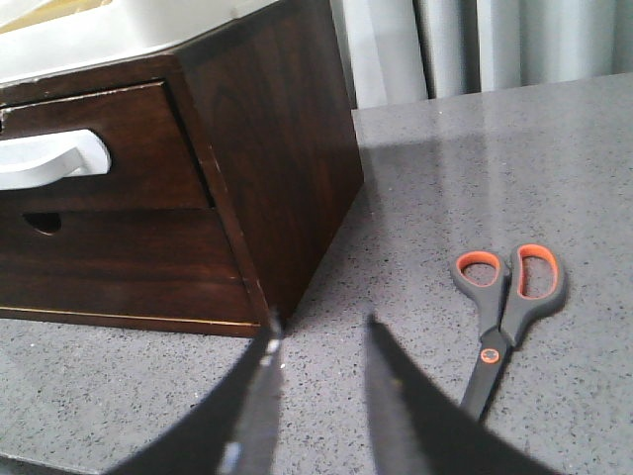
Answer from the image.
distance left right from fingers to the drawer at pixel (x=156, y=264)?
The left/right displacement of the drawer at pixel (x=156, y=264) relative to the tool tip is 11.6 cm left.
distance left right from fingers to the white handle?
The left/right displacement of the white handle relative to the tool tip is 16.8 cm left.
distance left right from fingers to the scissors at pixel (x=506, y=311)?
The left/right displacement of the scissors at pixel (x=506, y=311) relative to the tool tip is 12.4 cm right.
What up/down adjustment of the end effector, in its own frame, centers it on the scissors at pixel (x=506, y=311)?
The gripper's vertical error to the scissors at pixel (x=506, y=311), expressed in its own frame, is 9.3 cm down.
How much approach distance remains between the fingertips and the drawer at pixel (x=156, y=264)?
The along-axis distance from the fingertips to the drawer at pixel (x=156, y=264) works out to 22.2 cm.
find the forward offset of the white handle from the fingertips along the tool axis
Measured along the approach axis, the fingertips are short of the white handle by 19.4 cm.
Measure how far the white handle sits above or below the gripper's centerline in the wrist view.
Relative to where the jaws point in the wrist view, the white handle is 0.5 cm up.
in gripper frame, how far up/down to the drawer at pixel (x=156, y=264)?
The up/down move of the end effector in its own frame that lines it up with the drawer at pixel (x=156, y=264) is 7.8 cm down.
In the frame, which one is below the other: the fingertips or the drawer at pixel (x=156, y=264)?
In the frame, the fingertips are below the drawer at pixel (x=156, y=264).
